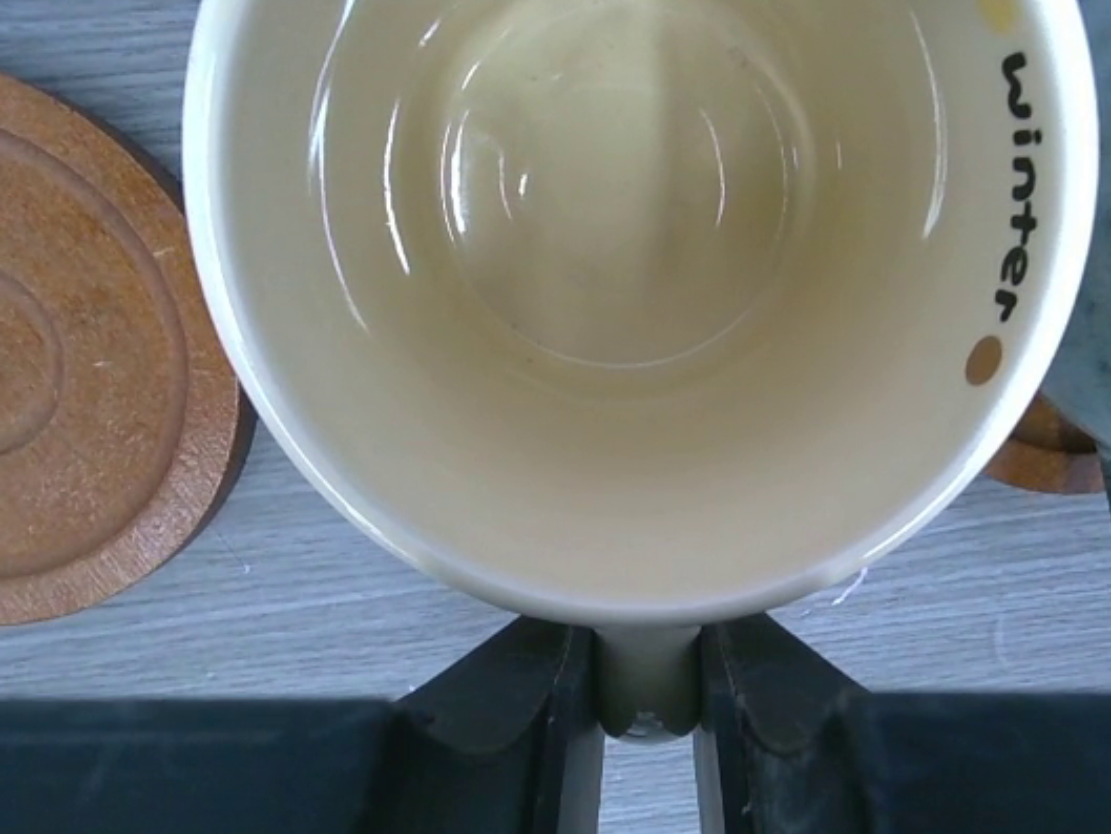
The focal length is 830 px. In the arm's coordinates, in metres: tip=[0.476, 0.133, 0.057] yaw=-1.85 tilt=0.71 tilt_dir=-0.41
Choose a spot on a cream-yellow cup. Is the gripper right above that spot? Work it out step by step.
Cream-yellow cup: at (641, 280)
Spot straight below the gripper: (648, 566)
Error right in the picture ≈ -0.001 m
Error up in the picture ≈ 0.051 m
Picture right, in the arm's axes = (cos(yaw), sin(yaw)) = (cos(-1.85), sin(-1.85)) = (-0.276, -0.961)
Picture up, in the arm's axes = (-sin(yaw), cos(yaw)) = (0.961, -0.276)
Move = error right × picture right + error up × picture up = -0.001 × (-0.276, -0.961) + 0.051 × (0.961, -0.276) = (0.049, -0.013) m
Target = tip + move = (0.476, 0.133) + (0.049, -0.013) = (0.525, 0.120) m
Distance to move = √(0.049² + (-0.013)²) = 0.051 m
Lined up (within 0.02 m)? 0.051 ≥ 0.02, so no
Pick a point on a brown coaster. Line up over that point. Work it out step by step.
Brown coaster: at (122, 410)
Spot straight below the gripper: (648, 566)
Error right in the picture ≈ -0.102 m
Error up in the picture ≈ 0.027 m
Picture right, in the arm's axes = (cos(yaw), sin(yaw)) = (cos(-1.85), sin(-1.85)) = (-0.276, -0.961)
Picture up, in the arm's axes = (-sin(yaw), cos(yaw)) = (0.961, -0.276)
Move = error right × picture right + error up × picture up = -0.102 × (-0.276, -0.961) + 0.027 × (0.961, -0.276) = (0.054, 0.091) m
Target = tip + move = (0.476, 0.133) + (0.054, 0.091) = (0.530, 0.224) m
Distance to move = √(0.054² + 0.091²) = 0.106 m
Lined up before moving (within 0.02 m)? 0.106 ≥ 0.02, so no
